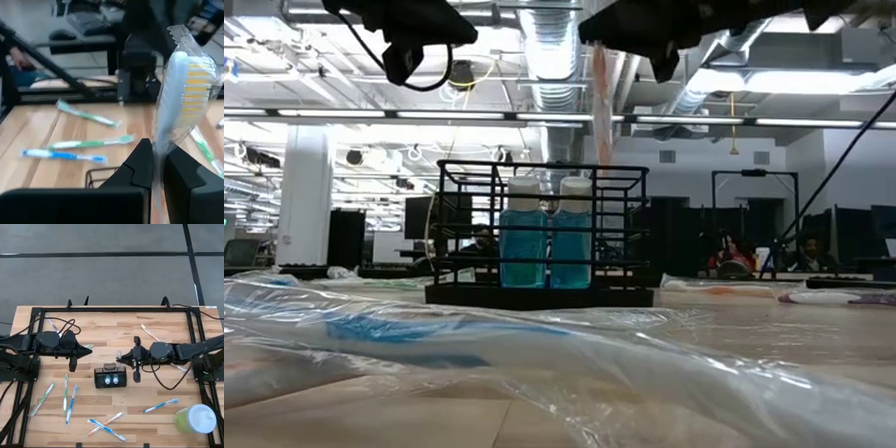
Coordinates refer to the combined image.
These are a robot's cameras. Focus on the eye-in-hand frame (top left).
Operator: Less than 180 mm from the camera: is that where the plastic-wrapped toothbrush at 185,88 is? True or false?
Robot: True
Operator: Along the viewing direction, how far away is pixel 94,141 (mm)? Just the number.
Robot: 460
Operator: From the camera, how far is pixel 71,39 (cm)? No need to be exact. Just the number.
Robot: 90
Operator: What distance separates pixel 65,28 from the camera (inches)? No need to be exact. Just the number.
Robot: 42
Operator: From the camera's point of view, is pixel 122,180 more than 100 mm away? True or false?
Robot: False
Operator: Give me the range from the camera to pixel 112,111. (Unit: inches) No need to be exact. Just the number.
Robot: 22
